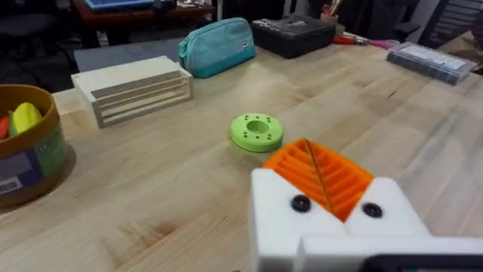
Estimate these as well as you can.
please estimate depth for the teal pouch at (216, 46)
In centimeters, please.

Approx. 63.7 cm

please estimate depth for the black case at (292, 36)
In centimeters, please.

Approx. 72.9 cm

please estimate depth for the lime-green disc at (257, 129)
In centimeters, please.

Approx. 47.8 cm

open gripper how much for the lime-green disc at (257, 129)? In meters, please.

Approx. 0.085 m

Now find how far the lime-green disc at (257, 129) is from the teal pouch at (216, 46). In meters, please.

Approx. 0.267 m

